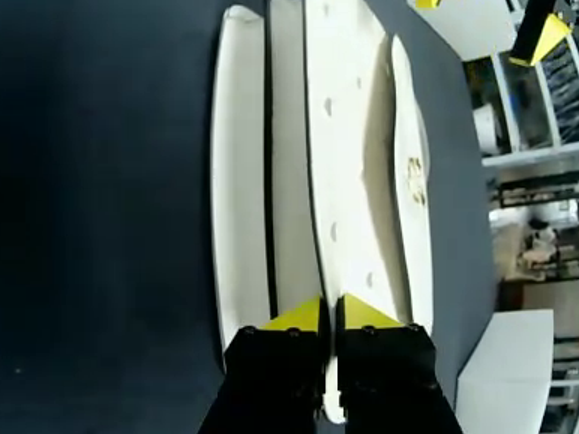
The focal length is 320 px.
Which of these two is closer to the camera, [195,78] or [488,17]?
[195,78]

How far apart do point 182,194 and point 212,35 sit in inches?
3.33

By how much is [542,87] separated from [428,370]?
2683mm

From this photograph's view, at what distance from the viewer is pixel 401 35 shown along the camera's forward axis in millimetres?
322

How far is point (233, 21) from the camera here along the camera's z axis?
0.150m

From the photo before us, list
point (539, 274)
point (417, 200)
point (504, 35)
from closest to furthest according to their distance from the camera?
point (417, 200)
point (504, 35)
point (539, 274)

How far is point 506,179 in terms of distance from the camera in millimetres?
2196

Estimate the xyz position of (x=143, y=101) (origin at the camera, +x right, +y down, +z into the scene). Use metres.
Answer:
(-0.064, -0.047, 0.119)

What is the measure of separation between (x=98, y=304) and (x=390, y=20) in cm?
38.2

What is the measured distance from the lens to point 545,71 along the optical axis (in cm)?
166.2

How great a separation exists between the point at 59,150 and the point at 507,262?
417.6 cm

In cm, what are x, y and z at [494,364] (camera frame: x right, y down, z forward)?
(30.8, 24.6, 38.6)

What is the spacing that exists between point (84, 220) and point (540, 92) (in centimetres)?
280.8

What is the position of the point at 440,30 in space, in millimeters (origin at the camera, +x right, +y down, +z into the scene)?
(257, -320, 436)

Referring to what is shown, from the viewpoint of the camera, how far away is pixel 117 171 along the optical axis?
0.112m

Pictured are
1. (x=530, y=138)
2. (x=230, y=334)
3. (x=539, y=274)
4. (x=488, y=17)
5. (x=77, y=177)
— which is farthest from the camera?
(x=539, y=274)

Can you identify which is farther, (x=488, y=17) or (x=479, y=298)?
(x=479, y=298)

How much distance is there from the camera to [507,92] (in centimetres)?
199.6

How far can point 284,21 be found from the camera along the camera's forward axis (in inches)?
6.15

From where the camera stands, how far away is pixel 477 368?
39.1 cm

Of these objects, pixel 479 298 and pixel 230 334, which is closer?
pixel 230 334

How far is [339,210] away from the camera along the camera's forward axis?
0.395 feet

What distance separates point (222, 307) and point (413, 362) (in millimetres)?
92
